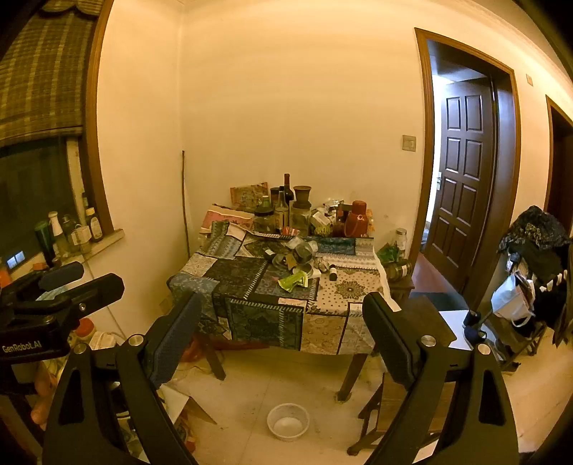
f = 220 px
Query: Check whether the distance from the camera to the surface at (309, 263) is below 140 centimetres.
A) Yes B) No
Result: A
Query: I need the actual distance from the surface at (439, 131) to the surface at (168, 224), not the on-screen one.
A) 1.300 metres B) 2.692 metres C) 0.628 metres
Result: B
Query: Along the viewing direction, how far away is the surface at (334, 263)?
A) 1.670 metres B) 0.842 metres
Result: B
